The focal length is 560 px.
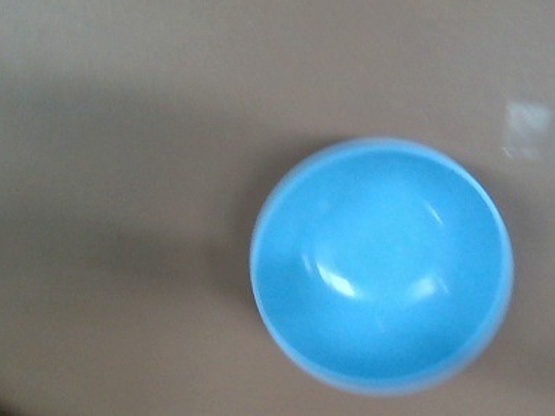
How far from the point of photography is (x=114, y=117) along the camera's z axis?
1.127ft

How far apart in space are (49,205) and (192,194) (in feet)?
0.291

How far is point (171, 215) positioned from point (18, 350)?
14.1 cm

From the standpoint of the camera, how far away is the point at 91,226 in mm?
358

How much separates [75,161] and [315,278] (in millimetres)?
159

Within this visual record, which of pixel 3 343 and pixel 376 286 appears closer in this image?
pixel 376 286

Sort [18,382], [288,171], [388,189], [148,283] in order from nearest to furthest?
1. [388,189]
2. [288,171]
3. [148,283]
4. [18,382]

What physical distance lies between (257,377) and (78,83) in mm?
210

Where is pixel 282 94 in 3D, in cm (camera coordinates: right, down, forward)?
(0.4, -6.5, 32.9)

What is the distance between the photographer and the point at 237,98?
1.091ft

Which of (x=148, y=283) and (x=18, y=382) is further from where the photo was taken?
(x=18, y=382)

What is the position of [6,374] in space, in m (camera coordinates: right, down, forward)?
(-0.179, 0.111, 0.385)

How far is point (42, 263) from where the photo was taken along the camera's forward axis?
367 mm

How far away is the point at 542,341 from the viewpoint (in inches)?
13.30

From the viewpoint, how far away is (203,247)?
35.2 centimetres

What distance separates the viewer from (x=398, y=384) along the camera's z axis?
29.9cm

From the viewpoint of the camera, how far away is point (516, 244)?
0.329 m

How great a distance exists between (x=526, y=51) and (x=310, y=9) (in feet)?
0.407

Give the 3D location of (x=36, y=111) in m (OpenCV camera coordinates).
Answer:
(-0.139, -0.055, 0.348)

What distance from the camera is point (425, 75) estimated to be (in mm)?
317

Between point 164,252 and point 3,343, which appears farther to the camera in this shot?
point 3,343

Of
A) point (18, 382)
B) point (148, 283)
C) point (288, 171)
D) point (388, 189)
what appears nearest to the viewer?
point (388, 189)

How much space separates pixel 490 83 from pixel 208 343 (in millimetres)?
235
